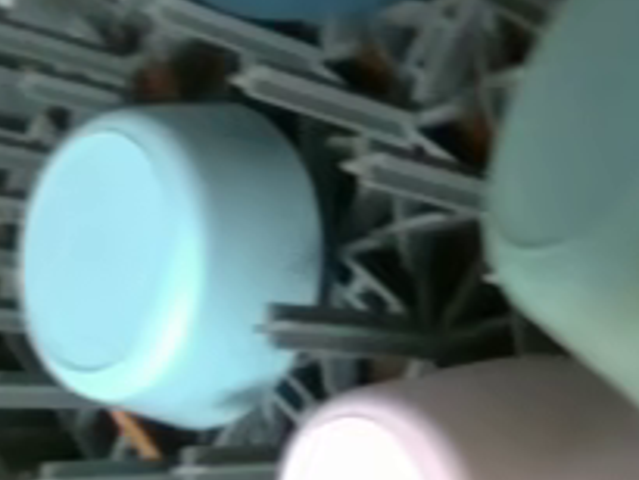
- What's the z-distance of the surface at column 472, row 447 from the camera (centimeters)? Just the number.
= 22.6
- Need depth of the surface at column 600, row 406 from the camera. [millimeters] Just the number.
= 268
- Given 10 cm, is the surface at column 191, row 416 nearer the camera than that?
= no
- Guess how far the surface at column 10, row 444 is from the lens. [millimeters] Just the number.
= 432
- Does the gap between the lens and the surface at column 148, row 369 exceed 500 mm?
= no
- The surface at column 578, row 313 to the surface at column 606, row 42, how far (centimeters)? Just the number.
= 5.3
